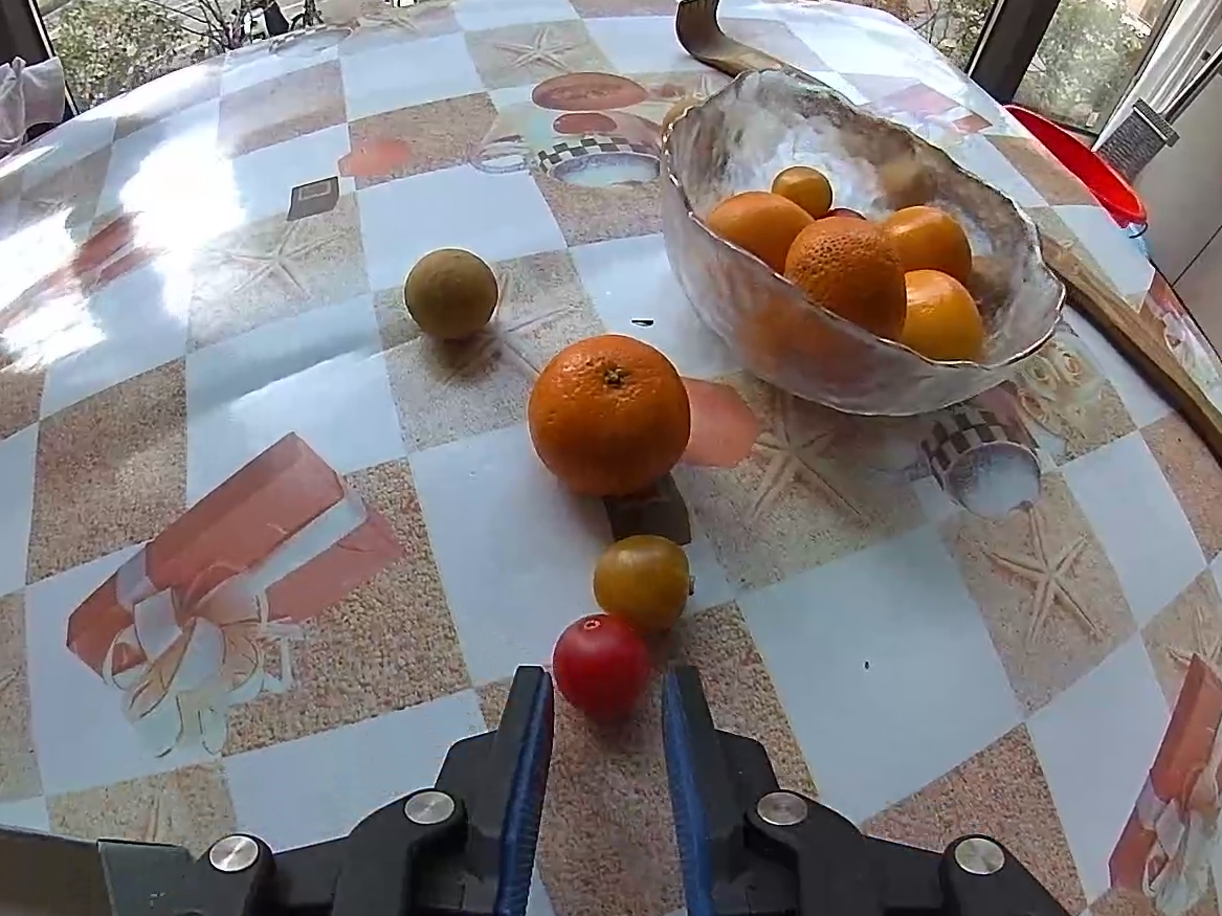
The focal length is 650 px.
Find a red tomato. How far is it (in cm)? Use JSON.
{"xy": [603, 665], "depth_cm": 13.0}
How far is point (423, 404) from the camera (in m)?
0.17
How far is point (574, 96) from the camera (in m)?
0.25
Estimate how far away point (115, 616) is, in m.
0.14
